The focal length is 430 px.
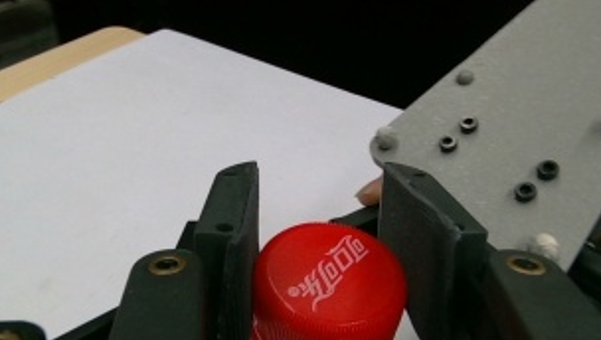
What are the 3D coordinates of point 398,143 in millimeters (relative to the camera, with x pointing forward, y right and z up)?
(112, 25, 7)

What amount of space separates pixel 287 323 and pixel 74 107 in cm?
45.8

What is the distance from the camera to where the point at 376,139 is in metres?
0.114

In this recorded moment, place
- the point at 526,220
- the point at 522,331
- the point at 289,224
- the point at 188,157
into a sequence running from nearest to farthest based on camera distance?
the point at 522,331 → the point at 526,220 → the point at 289,224 → the point at 188,157

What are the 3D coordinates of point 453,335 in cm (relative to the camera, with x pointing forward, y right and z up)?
(8.1, 2.9, -3.2)

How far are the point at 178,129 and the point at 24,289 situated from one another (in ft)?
0.703

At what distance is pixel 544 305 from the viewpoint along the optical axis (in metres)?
0.063

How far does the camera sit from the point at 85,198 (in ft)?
1.178

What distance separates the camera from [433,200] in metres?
0.086

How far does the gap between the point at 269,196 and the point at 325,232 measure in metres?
0.300

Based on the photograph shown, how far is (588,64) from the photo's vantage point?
105 millimetres

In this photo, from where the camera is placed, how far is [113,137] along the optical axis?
0.426 meters

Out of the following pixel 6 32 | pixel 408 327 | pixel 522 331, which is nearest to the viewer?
pixel 522 331

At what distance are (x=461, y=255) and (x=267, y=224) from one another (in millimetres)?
295

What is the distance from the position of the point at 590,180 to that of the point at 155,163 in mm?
369

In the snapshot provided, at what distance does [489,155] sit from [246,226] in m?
0.061

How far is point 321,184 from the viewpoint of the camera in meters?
0.412

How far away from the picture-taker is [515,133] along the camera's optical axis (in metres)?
0.103

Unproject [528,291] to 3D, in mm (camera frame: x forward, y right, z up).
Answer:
(66, 35, -19)

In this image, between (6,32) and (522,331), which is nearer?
(522,331)

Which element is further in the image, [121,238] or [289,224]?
[289,224]

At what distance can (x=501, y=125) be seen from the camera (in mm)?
105

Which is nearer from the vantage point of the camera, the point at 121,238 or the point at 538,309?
the point at 538,309
